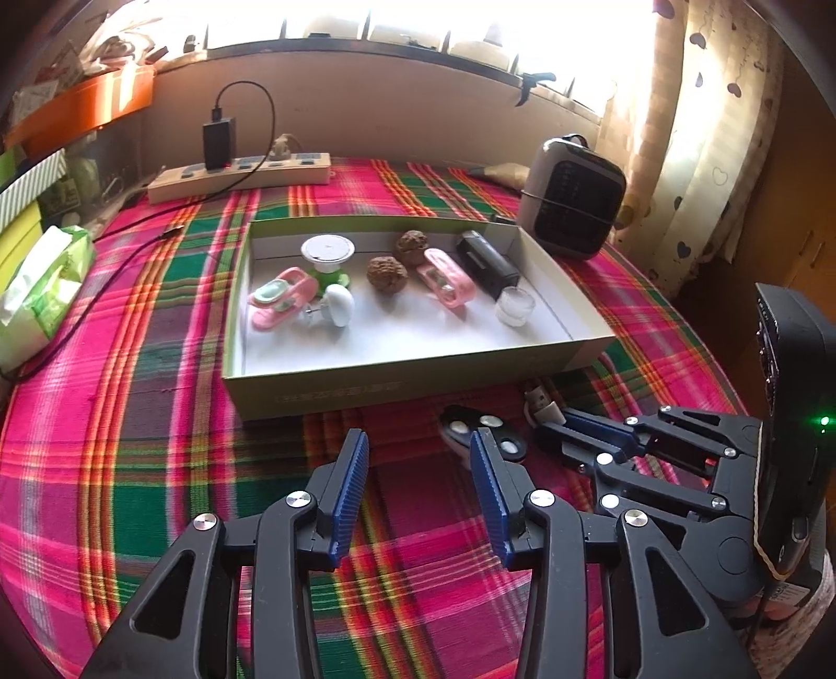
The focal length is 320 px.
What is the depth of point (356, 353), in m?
0.185
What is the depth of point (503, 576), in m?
0.118
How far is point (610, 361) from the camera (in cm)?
23.5
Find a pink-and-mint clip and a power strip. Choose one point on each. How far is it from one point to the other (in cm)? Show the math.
Pink-and-mint clip: at (454, 288), depth ≈ 21.6 cm
Power strip: at (303, 168), depth ≈ 32.9 cm
Offset across the image ≈ 24.7 cm
Depth offset = 32.9 - 21.6 = 11.3 cm
Straight-line distance = √(offset across the image² + depth offset²) = √(24.7² + 11.3²) = 27.2 cm
